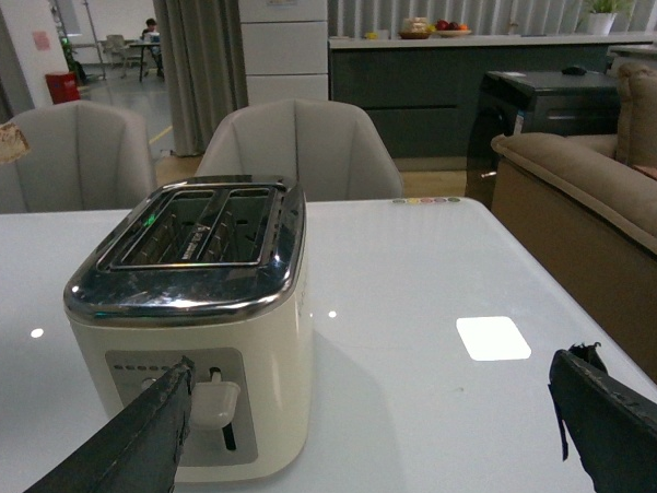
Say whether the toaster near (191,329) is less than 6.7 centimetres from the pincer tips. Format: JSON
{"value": false}

